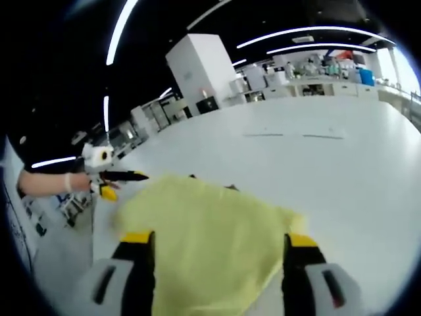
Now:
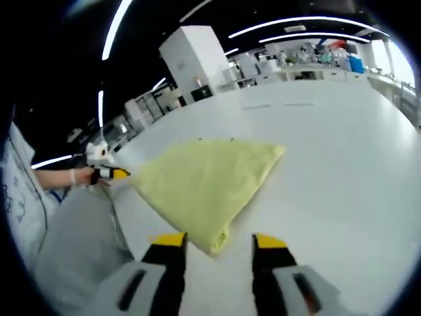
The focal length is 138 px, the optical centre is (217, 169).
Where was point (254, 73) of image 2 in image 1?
[262, 86]
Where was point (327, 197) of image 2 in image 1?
out of view
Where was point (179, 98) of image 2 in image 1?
[184, 109]
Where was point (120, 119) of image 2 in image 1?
[126, 125]
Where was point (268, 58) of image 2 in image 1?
[275, 70]
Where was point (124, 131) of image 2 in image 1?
[130, 137]
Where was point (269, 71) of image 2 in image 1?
[277, 84]
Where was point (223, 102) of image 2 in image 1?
[224, 121]
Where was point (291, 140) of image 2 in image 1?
[312, 224]
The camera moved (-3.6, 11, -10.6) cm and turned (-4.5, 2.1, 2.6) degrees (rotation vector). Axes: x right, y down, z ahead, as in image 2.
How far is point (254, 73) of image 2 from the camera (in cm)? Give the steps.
Match in image 1: (262, 86)
Lens distortion: too large to triangulate
Estimated depth: about 195.6 cm
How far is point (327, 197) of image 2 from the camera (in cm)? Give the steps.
Match in image 1: out of view, so can't triangulate
Estimated depth: about 13.1 cm
